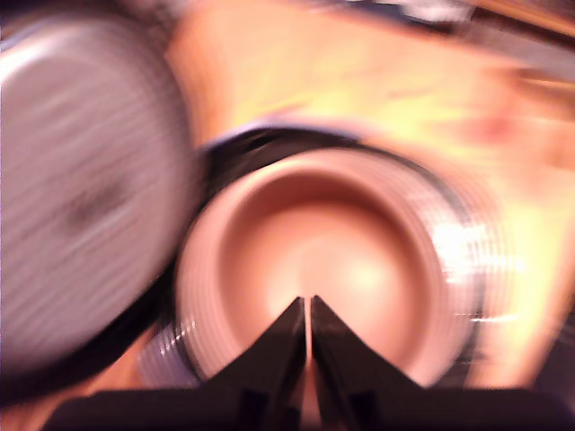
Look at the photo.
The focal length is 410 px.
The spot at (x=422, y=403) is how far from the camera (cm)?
5.5 cm
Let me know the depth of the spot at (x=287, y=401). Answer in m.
0.093 m
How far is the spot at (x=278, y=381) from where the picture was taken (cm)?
8.4 cm
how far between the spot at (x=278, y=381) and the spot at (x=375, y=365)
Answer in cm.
2.1 cm
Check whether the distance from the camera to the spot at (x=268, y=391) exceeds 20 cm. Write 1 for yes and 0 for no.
0
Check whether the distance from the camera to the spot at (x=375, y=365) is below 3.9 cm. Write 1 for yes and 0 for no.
0
